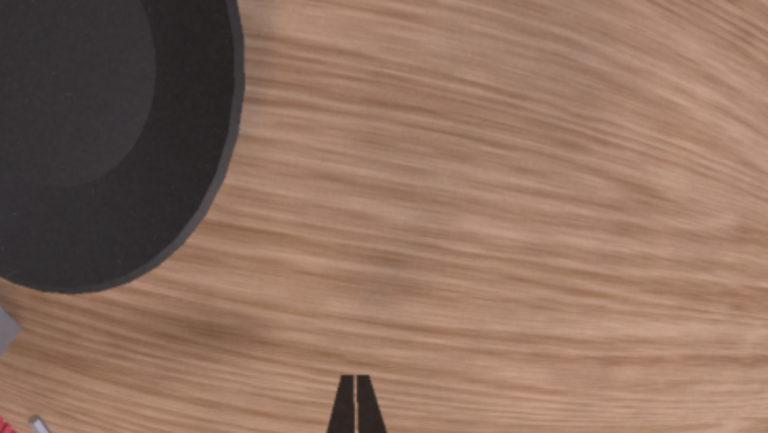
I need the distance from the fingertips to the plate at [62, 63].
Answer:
About 15.2 centimeters straight-line.
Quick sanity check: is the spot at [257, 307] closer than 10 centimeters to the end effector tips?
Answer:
yes
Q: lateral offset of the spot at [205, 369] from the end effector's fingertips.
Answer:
Roughly 6.6 centimeters left for the spot at [205, 369].
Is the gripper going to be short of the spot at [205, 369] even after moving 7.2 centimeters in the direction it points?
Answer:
no
